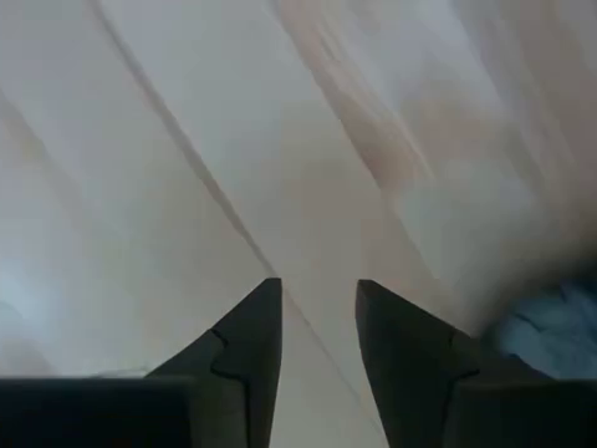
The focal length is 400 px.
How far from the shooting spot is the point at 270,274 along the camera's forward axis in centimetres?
13.7

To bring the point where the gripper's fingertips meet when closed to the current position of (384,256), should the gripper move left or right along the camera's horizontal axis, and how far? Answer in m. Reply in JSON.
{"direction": "right", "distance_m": 0.022}

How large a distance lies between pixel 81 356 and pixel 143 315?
3.0 cm

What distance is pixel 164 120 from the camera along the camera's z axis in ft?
0.420

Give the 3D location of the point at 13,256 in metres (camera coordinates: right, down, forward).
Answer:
(-0.101, 0.012, 0.139)

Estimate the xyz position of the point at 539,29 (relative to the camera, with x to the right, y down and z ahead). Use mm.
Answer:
(70, -57, 120)

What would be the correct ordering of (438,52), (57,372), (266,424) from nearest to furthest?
(266,424) < (438,52) < (57,372)

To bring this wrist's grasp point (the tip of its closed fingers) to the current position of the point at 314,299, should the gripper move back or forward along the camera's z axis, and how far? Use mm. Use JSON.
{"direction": "forward", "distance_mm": 29}

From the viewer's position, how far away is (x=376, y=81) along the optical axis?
0.124 m

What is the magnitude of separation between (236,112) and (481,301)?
0.331 ft

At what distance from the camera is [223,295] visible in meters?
0.139

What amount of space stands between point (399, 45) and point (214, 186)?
0.071 metres

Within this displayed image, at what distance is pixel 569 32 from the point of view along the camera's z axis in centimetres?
12.0

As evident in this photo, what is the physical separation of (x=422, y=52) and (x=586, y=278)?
0.089 m

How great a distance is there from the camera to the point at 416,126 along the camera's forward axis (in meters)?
0.126

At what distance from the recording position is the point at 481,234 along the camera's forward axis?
13.2 cm

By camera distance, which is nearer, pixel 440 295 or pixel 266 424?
pixel 266 424

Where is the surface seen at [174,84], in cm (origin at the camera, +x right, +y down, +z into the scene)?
(-3.9, -4.4, 12.6)

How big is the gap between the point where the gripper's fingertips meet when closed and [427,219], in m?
0.046

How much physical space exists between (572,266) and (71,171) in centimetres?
16.7

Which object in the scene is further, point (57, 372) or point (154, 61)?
point (57, 372)

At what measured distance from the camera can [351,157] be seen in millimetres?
129

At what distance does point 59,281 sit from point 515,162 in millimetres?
157

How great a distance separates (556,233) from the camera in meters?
0.131

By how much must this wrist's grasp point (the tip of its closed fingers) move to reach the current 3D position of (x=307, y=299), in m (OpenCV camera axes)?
(-0.003, 0.007, 0.029)

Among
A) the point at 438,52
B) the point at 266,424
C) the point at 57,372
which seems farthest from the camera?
the point at 57,372
